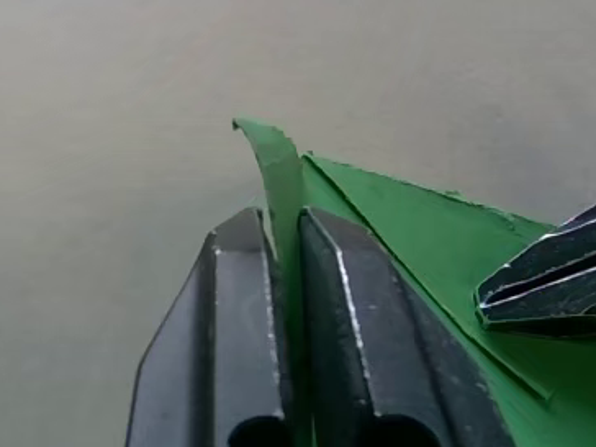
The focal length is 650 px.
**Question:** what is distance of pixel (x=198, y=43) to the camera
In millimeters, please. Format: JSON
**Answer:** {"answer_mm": 145}

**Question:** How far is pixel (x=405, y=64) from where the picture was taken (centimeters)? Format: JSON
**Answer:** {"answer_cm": 16.4}

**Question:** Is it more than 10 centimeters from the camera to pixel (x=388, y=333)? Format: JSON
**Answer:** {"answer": false}

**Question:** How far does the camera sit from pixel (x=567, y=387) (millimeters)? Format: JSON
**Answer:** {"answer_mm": 116}

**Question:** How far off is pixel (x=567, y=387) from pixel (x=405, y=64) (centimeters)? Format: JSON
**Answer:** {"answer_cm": 8.6}

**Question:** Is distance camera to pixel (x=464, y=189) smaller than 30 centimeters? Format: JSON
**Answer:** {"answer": true}

